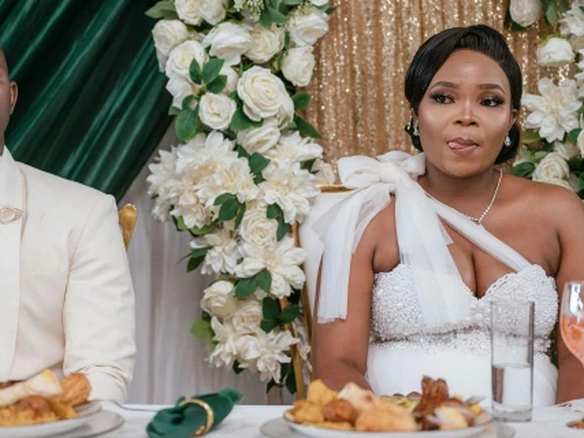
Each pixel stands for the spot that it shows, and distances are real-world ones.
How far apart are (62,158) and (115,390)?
3.96 feet

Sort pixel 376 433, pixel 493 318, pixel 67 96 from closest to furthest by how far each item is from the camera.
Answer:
pixel 376 433 < pixel 493 318 < pixel 67 96

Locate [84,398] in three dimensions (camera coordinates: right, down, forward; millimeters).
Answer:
(-344, 298, 1891)

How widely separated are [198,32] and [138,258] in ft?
2.86

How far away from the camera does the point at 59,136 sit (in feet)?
12.4

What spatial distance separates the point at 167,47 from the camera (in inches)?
139

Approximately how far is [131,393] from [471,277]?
136 centimetres

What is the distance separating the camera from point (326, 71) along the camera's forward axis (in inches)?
153

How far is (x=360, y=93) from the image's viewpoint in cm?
390

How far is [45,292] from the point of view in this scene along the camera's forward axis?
295cm

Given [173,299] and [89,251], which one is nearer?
[89,251]

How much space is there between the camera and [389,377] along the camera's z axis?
10.4ft

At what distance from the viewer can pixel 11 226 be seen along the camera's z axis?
2.91 m

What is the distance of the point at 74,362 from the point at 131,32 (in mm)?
1384

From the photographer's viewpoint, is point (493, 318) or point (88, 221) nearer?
point (493, 318)

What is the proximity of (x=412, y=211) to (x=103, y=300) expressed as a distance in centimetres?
91

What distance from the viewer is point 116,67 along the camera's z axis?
3.84 meters

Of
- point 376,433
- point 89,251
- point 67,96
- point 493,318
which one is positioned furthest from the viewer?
point 67,96

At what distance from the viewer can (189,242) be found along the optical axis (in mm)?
3959

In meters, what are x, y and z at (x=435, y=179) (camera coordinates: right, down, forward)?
(0.42, -0.11, 3.37)

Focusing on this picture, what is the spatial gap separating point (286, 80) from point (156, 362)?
110 centimetres

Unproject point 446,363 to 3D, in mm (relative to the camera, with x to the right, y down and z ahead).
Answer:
(419, 391, 3149)

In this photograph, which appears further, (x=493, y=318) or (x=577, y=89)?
(x=577, y=89)
